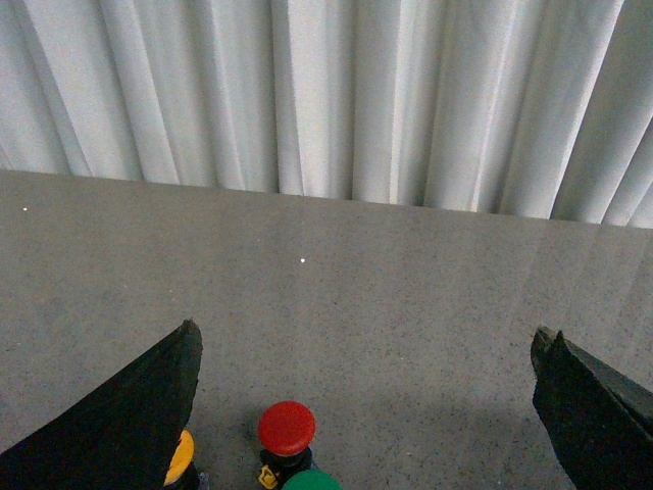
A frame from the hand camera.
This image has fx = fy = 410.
- Determine whether the red button at pixel (287, 429) is positioned at a distance of less than 510 mm from the camera. Answer yes or no.
- yes
- Now determine: point (155, 281) or point (346, 215), which is farther from the camera? Tell me briefly.
- It would be point (346, 215).
- Depth reading at point (598, 311)? A rough figure will do. Tell me briefly.
- I'd estimate 478 mm.
- Quick one: depth of point (197, 91)? A rough figure will do. Tell me briefly.
- 684 mm, roughly.
- Find the depth of point (79, 81). A rough figure will do. Tell me briefly.
- It's roughly 698 mm from the lens.
- depth of point (508, 57)
A rough figure will do. Tell me briefly.
- The camera is 566 mm from point (508, 57).
- please estimate depth for point (79, 71)
A rough figure will do. Tell me briefly.
- That's 689 mm.
